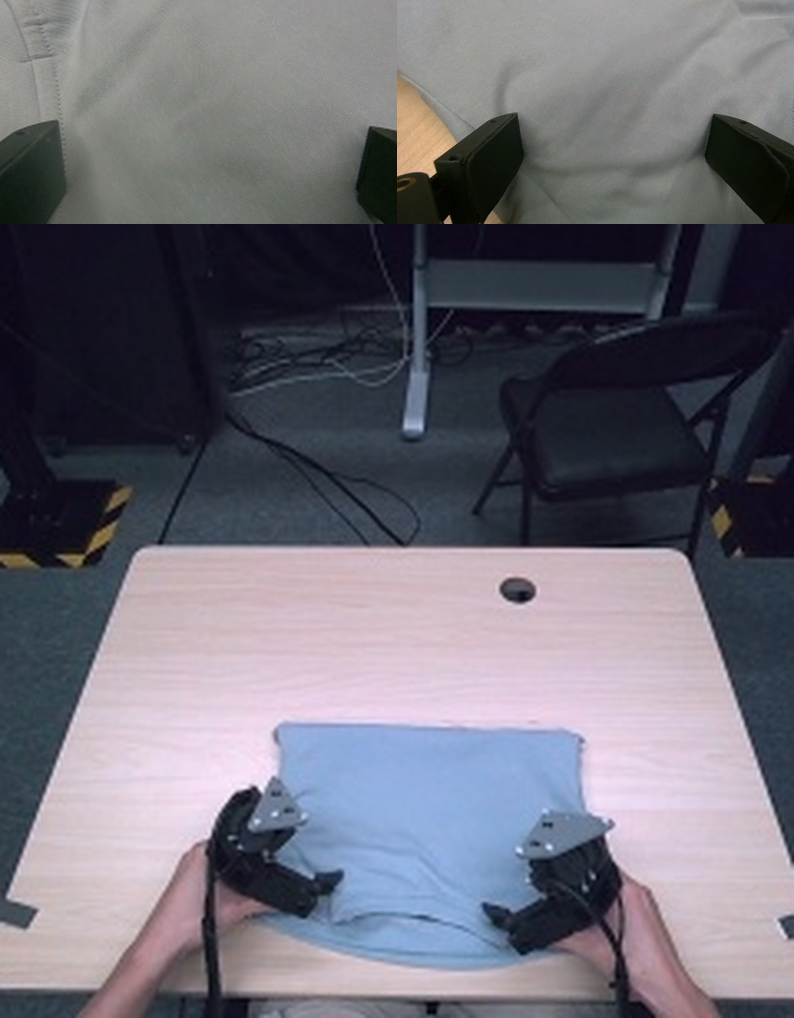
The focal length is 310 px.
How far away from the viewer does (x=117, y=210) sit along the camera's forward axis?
10.2 centimetres

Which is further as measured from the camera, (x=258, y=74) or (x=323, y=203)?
(x=258, y=74)

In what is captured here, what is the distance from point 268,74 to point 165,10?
0.182 feet

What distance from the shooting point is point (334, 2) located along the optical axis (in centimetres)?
14.3

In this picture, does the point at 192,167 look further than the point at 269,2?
No

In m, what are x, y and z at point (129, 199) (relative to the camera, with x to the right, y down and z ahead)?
(-0.024, 0.030, 0.103)

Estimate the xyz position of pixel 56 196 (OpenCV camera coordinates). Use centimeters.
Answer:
(-4.1, 2.5, 8.6)

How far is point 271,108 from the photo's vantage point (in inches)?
4.43

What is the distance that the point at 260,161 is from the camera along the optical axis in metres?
0.10

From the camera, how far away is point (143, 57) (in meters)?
0.13

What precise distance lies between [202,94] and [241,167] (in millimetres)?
32

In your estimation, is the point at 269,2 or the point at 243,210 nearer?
the point at 243,210

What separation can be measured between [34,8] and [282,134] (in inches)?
5.03

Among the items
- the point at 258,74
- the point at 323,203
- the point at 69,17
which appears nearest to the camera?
the point at 323,203

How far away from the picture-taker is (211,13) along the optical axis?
141mm

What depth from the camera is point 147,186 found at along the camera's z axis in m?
0.10

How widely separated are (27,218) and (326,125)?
3.73 inches

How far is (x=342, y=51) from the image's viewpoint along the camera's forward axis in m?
0.13

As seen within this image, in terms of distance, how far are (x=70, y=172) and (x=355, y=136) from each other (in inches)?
3.97

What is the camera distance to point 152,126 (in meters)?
0.12

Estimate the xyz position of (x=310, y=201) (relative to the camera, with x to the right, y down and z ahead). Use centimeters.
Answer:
(3.6, 2.9, 10.0)

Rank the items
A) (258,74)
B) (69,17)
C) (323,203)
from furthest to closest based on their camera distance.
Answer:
(69,17) > (258,74) > (323,203)

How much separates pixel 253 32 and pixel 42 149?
0.10m
